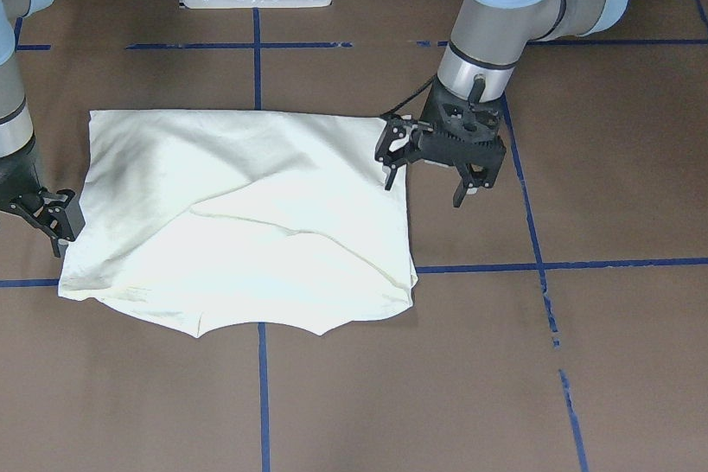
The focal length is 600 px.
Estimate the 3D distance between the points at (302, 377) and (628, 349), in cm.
44.7
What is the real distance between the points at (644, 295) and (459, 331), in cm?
27.6
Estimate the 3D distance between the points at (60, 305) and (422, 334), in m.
0.491
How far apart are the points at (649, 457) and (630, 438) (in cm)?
3.0
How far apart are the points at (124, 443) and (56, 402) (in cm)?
10.2
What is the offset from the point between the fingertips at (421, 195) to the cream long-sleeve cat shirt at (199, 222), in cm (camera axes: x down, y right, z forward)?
3.7, -29.9, 5.2
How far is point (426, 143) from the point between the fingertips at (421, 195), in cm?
9.2
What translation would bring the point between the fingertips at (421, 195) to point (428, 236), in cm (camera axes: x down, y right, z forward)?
5.9, 2.9, 9.4
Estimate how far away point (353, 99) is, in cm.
96.4
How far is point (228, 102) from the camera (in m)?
0.951
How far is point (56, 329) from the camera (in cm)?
78.8
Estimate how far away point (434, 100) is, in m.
0.648
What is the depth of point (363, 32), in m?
1.019
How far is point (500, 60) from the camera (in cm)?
60.4
